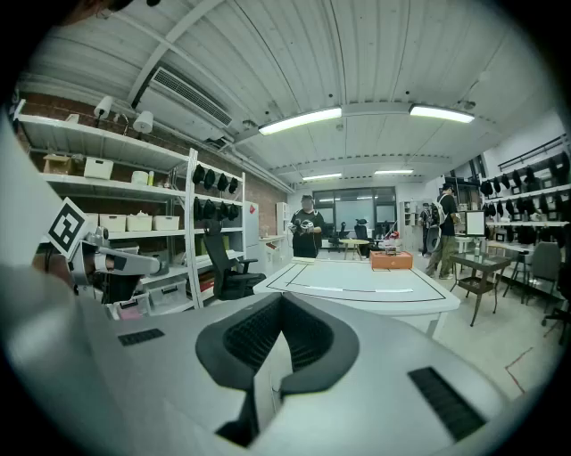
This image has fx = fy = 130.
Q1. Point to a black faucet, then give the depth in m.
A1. This photo doesn't show any black faucet.

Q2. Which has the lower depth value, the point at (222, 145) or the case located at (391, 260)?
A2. the case located at (391, 260)

